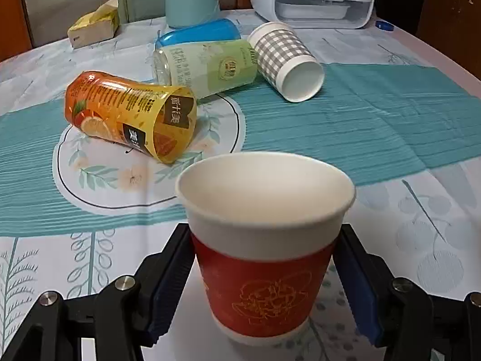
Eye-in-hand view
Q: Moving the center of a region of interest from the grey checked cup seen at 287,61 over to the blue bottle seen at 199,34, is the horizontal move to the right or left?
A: Left.
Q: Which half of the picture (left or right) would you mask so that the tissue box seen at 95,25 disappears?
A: Left.
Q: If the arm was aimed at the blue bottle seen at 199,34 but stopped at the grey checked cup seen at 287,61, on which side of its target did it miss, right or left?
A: Right.
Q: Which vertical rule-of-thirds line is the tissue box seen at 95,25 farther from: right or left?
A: Right.
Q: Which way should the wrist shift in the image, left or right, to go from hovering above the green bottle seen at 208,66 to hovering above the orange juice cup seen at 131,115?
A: Left.
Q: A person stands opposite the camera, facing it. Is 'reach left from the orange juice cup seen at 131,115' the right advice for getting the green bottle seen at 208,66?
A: Yes.
